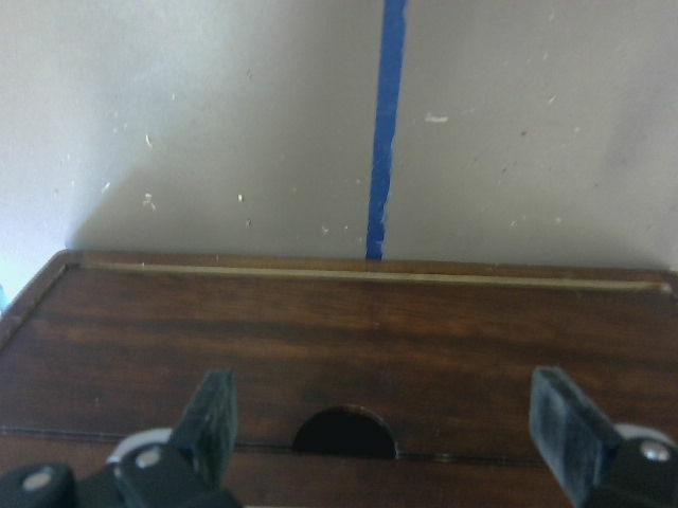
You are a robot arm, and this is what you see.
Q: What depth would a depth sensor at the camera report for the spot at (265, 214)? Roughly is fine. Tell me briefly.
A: 27 centimeters.
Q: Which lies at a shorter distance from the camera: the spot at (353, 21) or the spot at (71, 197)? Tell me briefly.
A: It looks like the spot at (353, 21) is nearer.
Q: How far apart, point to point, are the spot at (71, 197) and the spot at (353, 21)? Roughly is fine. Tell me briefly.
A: Straight line: 18 centimeters.
